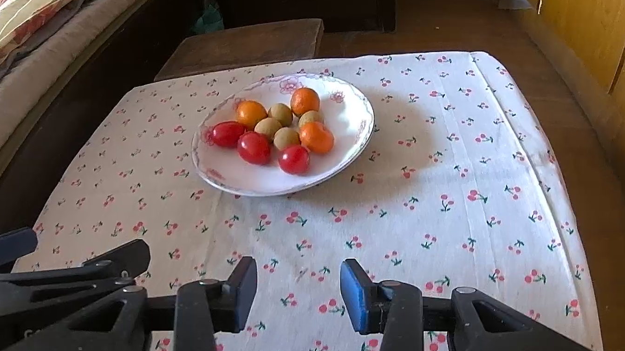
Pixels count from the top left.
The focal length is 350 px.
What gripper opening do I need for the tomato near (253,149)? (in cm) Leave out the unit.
3.2
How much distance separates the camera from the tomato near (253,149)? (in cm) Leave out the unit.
32.9
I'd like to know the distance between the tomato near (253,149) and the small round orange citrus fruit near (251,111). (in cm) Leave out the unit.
5.6
